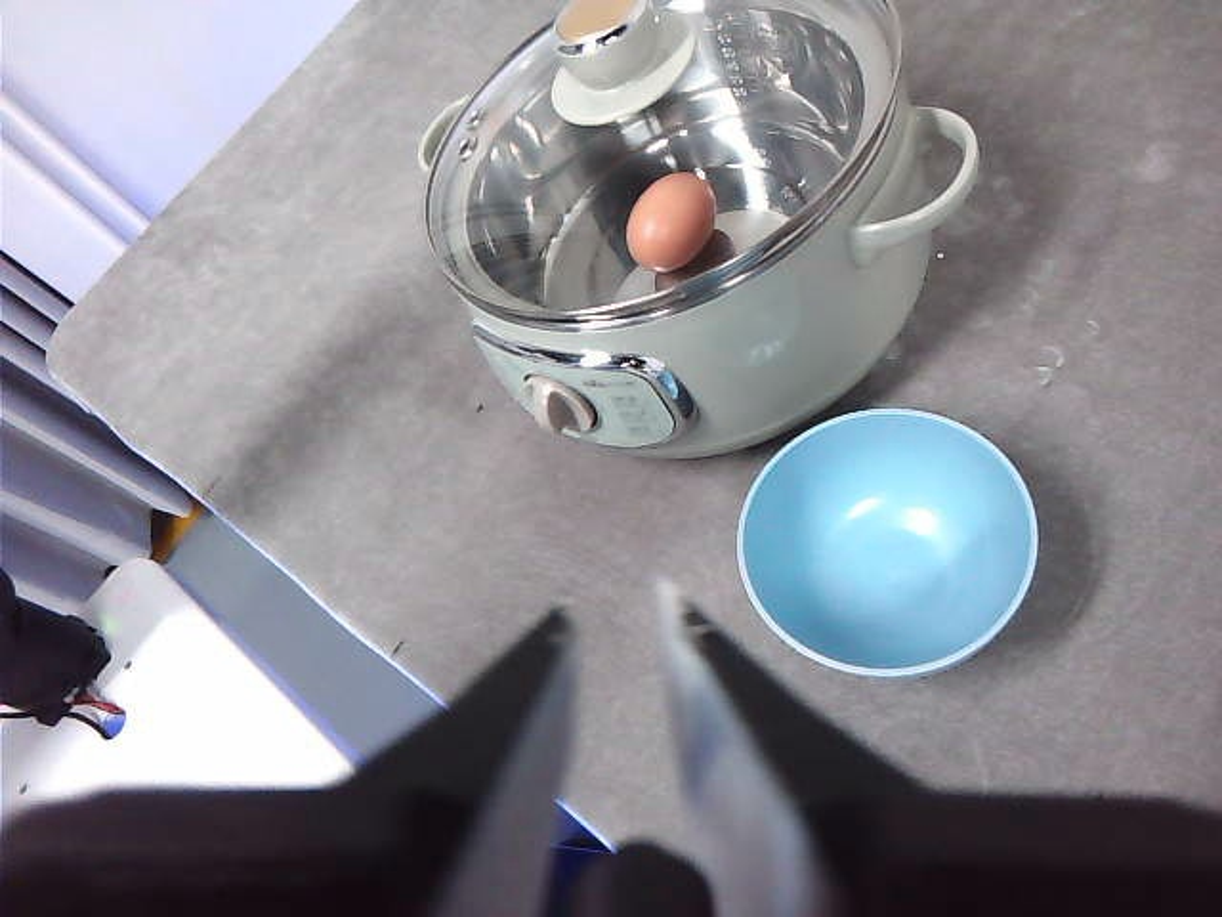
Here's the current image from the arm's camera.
Input: Would making a life-size cutout of the brown egg near 673,214 as large as the bowl near 888,533 really is require scaling it down?
(A) no
(B) yes
Output: (A)
Input: If a gripper carried one of them right in front of its camera, which would leave more of the scene visible, the bowl near 888,533 or the brown egg near 673,214?
(A) the bowl
(B) the brown egg
Output: (B)
Input: Would pulling the bowl near 888,533 to the right bring it closer to the centre of the photo?
(A) yes
(B) no
Output: (B)
